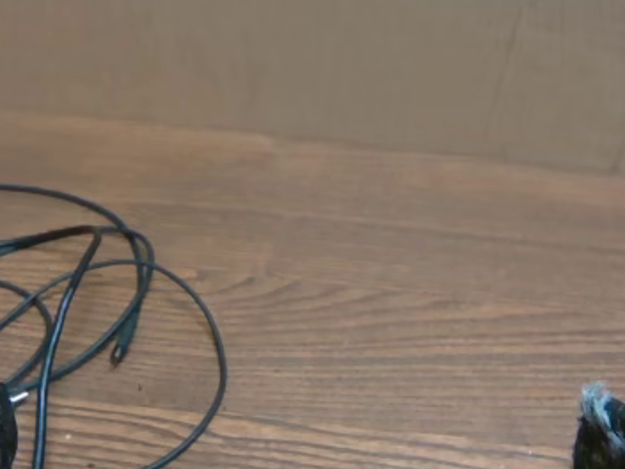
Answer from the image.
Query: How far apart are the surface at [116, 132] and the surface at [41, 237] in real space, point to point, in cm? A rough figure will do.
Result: Roughly 21 centimeters.
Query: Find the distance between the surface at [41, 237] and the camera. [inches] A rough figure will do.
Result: 16 inches.
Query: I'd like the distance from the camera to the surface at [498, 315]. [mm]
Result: It's roughly 395 millimeters from the lens.
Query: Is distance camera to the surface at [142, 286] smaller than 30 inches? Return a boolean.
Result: True
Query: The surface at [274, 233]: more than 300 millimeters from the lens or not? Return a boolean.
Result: True
